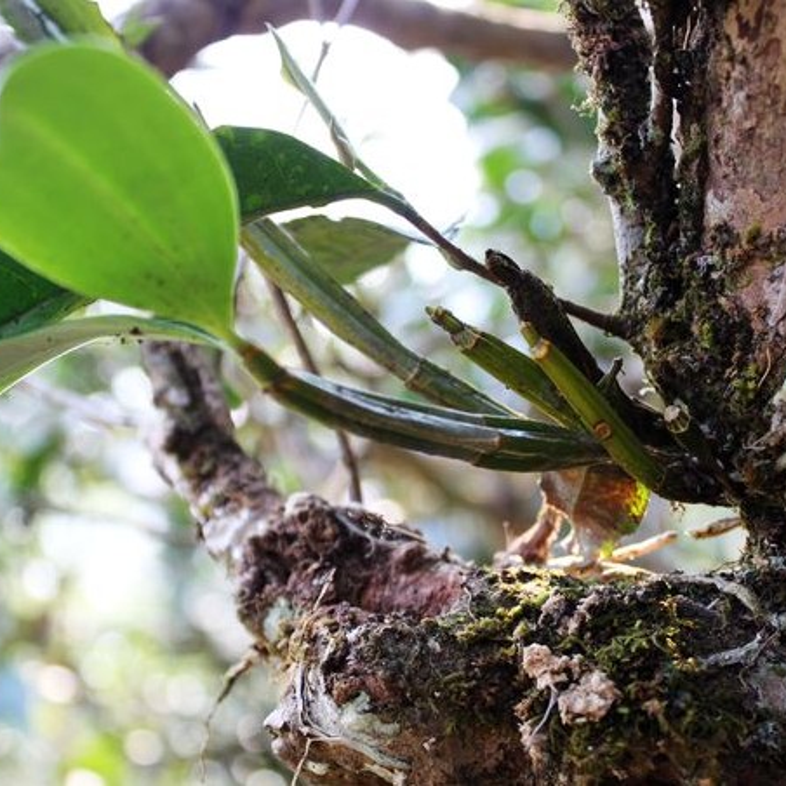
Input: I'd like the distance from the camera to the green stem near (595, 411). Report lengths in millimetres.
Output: 353
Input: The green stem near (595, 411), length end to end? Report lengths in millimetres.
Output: 45
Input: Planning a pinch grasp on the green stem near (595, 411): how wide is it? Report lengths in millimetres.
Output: 7
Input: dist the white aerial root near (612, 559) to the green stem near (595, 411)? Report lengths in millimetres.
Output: 86
